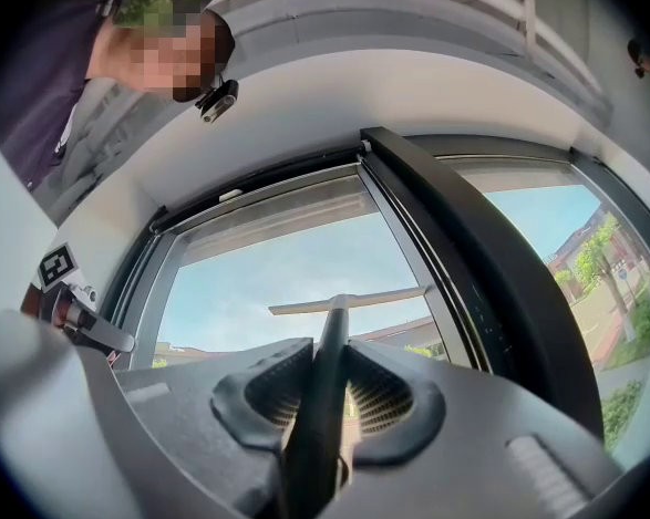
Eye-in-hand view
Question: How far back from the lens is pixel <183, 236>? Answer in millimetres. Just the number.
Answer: 470

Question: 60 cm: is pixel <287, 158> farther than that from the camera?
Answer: no

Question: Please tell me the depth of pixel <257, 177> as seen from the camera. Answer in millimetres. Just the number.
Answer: 375

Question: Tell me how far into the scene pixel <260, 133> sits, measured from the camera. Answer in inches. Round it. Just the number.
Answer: 15

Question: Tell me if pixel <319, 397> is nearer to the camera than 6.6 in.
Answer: yes

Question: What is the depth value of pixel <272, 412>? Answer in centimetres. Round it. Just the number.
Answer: 7

